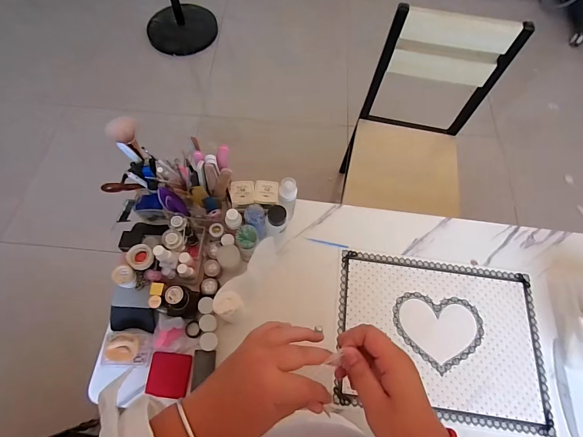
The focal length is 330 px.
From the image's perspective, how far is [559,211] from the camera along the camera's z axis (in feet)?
5.716

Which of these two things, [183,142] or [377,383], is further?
[183,142]

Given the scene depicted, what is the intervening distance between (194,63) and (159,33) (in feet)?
0.808

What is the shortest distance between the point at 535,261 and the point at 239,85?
1.901 m

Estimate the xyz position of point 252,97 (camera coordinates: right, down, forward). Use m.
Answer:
(-0.259, -0.783, 2.100)

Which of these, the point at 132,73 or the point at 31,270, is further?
the point at 132,73

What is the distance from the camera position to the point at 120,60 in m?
1.941

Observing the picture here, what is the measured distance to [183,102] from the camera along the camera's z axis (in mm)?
2037

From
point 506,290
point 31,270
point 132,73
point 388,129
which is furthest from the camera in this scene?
point 132,73

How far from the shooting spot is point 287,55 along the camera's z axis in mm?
2192

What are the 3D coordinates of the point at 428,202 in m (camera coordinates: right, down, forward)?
(0.454, -0.055, 1.130)

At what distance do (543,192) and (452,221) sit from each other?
144.0cm

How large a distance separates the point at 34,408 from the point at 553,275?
1837mm

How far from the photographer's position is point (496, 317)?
2.221 feet

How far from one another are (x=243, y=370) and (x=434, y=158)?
103.5cm

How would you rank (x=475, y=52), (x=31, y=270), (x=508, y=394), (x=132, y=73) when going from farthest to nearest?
1. (x=132, y=73)
2. (x=31, y=270)
3. (x=475, y=52)
4. (x=508, y=394)

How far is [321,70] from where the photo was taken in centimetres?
218.1

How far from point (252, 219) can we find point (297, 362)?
1.101ft

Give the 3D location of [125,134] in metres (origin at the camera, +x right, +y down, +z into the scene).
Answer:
(-0.309, -0.157, 0.595)

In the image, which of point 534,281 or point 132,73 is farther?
point 132,73

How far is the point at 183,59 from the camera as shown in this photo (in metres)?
1.926

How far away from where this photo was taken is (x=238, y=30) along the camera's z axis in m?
2.117

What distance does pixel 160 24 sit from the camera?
6.111 ft
